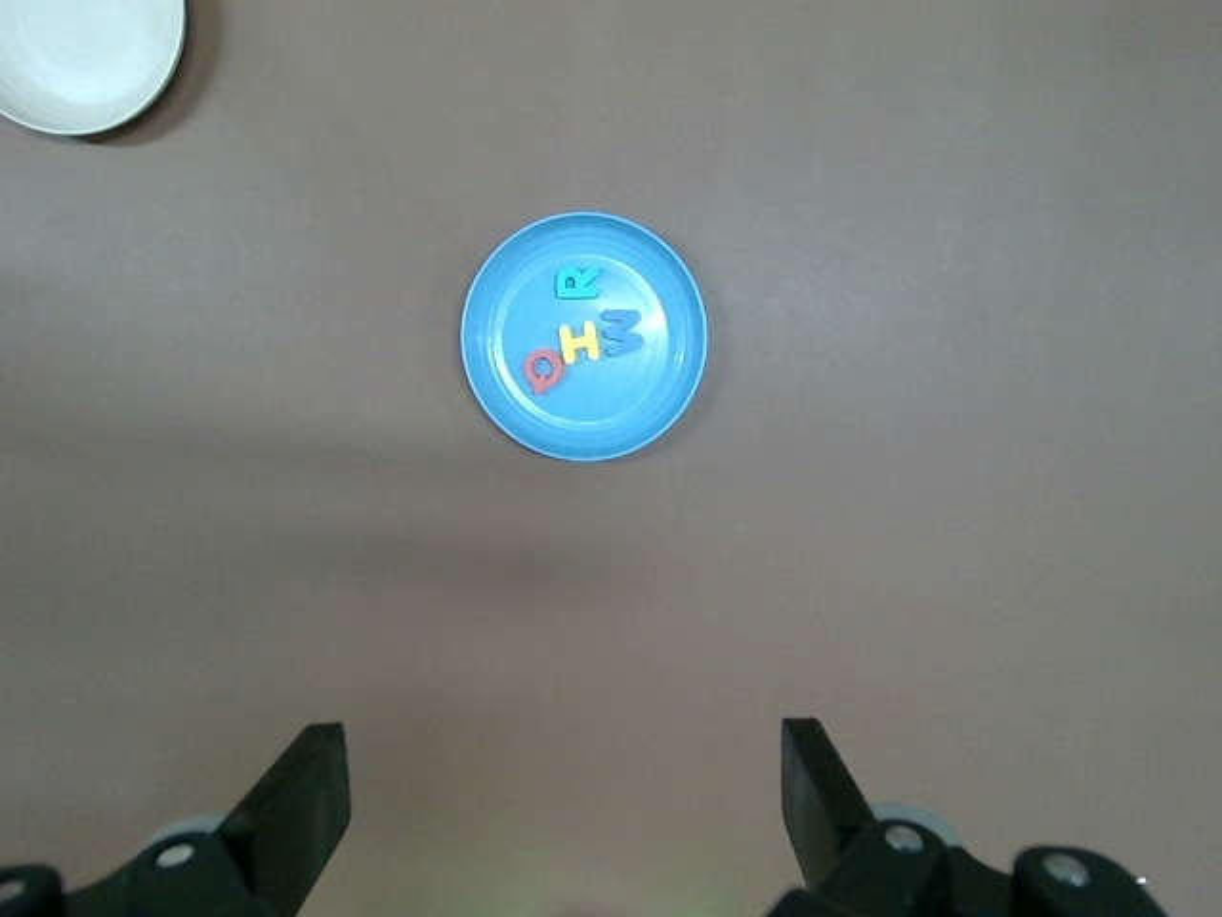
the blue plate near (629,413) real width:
0.200m
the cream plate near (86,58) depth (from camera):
0.598m
